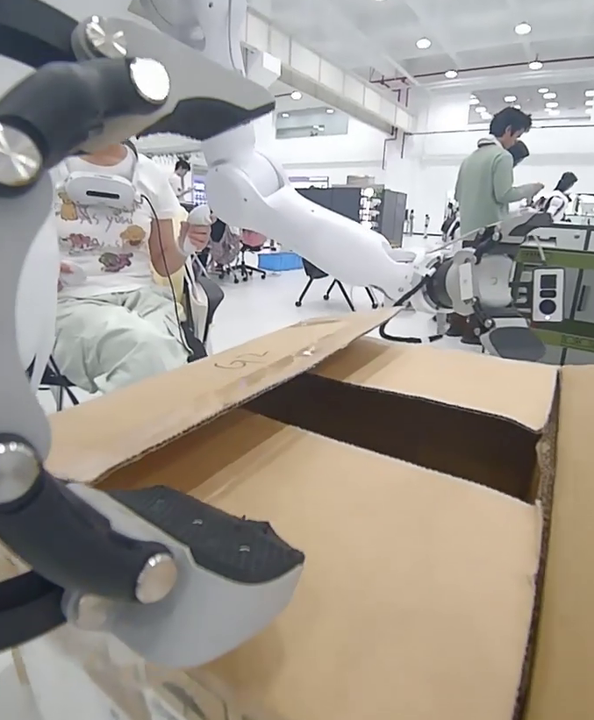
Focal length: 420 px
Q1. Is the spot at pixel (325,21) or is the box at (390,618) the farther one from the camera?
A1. the spot at pixel (325,21)

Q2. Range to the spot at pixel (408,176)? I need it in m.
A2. 6.1 m

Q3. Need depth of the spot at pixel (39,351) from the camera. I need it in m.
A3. 0.5 m

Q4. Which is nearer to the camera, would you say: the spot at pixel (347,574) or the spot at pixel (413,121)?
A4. the spot at pixel (347,574)

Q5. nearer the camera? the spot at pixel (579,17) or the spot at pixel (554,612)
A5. the spot at pixel (554,612)

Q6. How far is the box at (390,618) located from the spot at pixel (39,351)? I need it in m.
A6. 0.5 m

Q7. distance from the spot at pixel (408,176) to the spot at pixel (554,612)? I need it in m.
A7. 6.8 m

